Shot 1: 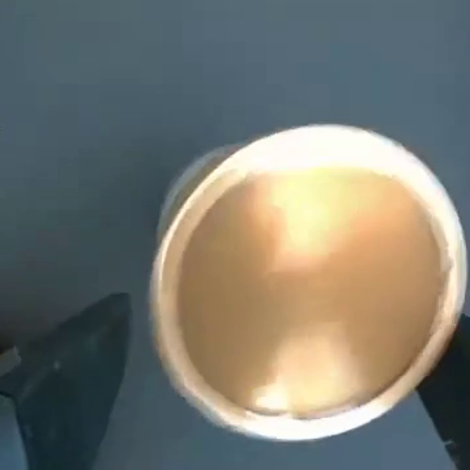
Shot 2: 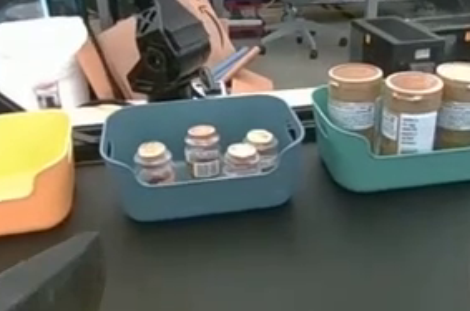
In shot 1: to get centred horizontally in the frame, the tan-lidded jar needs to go left.
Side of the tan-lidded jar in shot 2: right.
